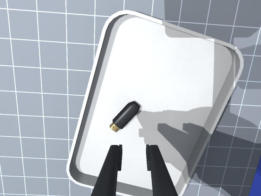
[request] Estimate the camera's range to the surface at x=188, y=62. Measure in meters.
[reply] 0.257 m
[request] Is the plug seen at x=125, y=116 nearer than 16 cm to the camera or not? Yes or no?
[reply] no
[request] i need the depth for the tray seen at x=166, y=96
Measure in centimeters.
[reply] 26.9 cm
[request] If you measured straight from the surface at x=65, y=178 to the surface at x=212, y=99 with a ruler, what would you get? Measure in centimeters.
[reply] 21.2 cm
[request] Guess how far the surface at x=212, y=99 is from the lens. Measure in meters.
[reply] 0.272 m
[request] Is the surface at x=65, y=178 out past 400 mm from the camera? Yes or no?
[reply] no
